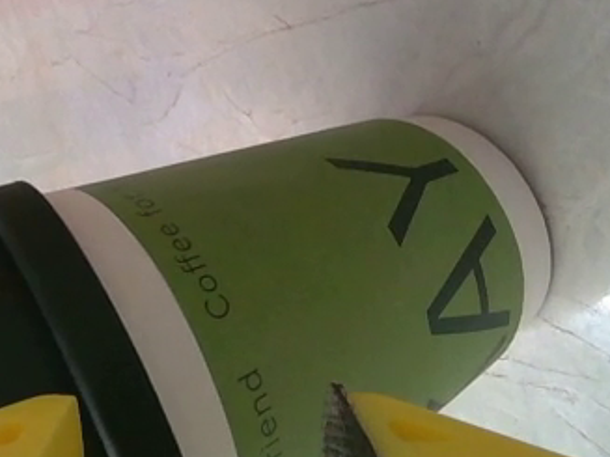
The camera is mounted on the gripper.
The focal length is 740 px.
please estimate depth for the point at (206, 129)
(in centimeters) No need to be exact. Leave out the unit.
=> 27
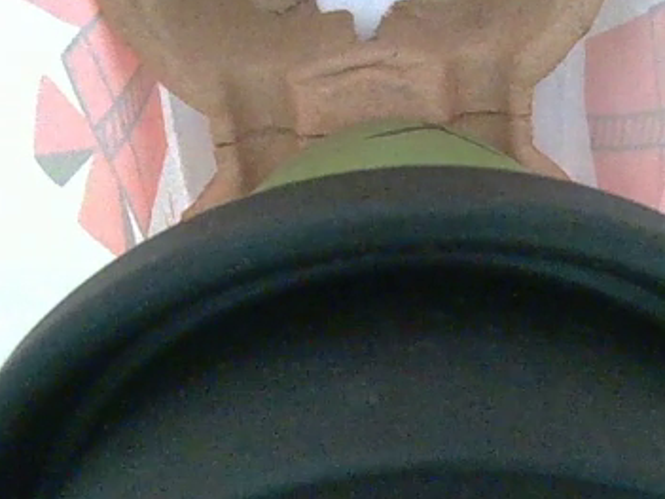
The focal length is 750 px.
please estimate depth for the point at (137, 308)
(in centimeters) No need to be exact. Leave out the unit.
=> 6
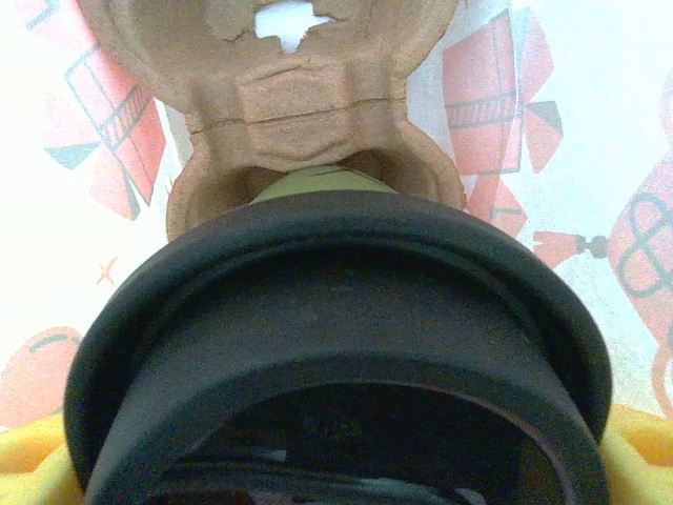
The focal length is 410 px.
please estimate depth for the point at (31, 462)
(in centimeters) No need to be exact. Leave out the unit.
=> 6
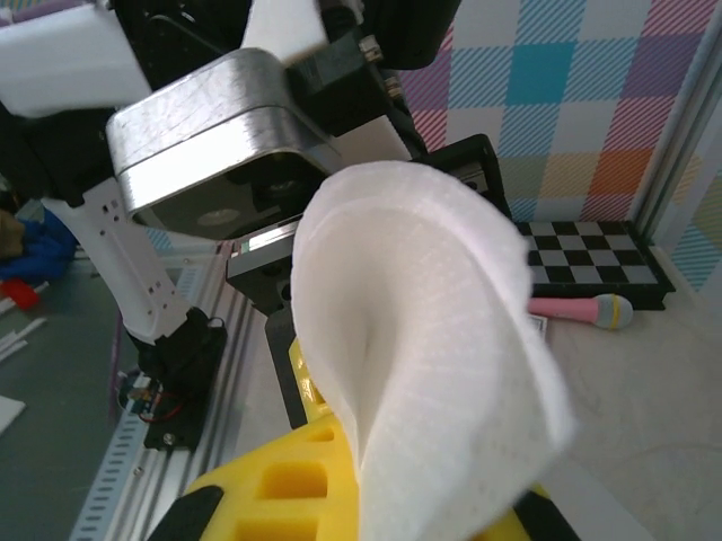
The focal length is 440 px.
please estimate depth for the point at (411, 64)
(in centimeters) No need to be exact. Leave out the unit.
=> 17
